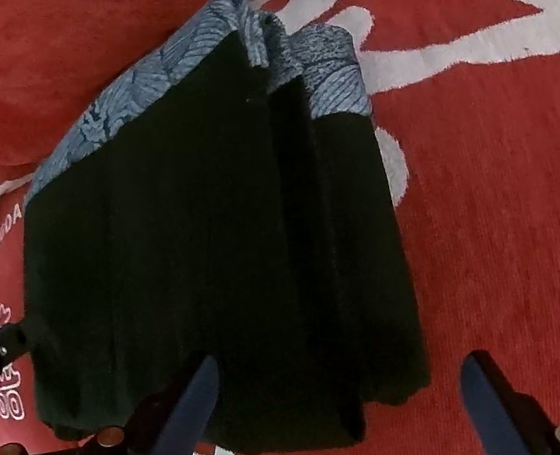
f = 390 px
Which is nearer to the camera, would you say: the spot at (157, 34) or the pants at (222, 254)?
the pants at (222, 254)

Which has the larger depth value, the waistband at (284, 49) or the spot at (251, 380)?
the waistband at (284, 49)

Estimate the distance between the camera and the spot at (336, 316).
12.4 cm

So how far away from us is the spot at (159, 324) in this picture?
16.2 cm

Say the depth of the spot at (489, 133).
14.8 cm

Which is further off, the spot at (126, 161) or the spot at (270, 199)?
the spot at (126, 161)

Let me check the distance from the waistband at (284, 49) to the pants at (222, 254).
9.1 cm

